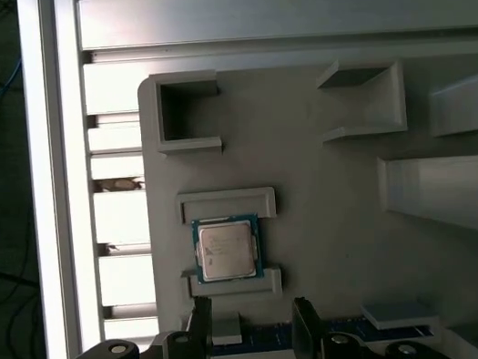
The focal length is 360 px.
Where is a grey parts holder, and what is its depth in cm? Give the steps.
Position in the image: (375, 83)
Opposite edges: (357, 63), (366, 134)
Apparent size = √((366 - 357)² + (134 - 63)²) = 72 px
True size ≈ 3.7 cm
Distance from the camera = focal length × true size / apparent size = 360 × 3.7 / 72 = 18.5 cm
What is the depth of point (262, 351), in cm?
19.4
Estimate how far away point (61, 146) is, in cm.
22.7
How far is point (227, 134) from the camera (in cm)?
21.6
